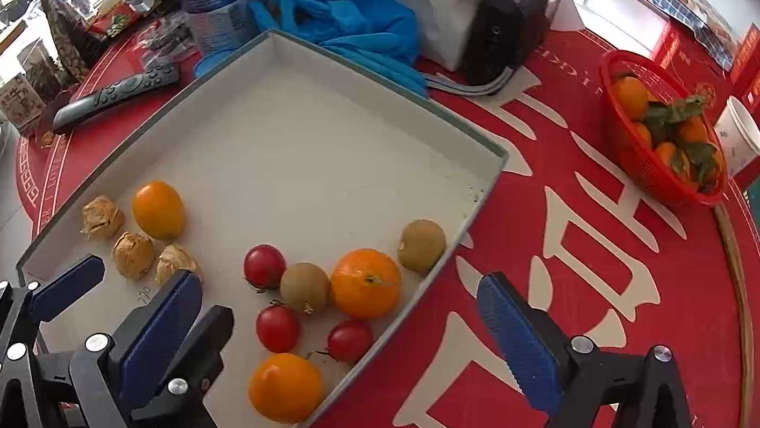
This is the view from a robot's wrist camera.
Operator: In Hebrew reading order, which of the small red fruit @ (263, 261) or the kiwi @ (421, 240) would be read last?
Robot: the small red fruit
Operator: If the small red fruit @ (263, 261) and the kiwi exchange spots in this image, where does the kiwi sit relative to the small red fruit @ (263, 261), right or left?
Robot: left
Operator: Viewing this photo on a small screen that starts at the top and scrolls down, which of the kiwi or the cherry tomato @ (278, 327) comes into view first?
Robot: the kiwi
